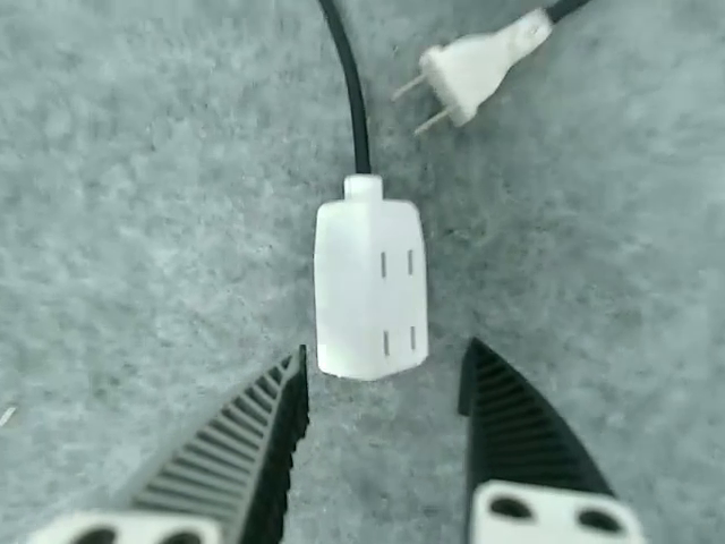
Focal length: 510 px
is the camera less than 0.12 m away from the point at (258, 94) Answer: No.
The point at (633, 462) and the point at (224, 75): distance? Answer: It comes to 184 mm.
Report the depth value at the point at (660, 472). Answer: Its depth is about 174 mm.
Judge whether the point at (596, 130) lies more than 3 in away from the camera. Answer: Yes.
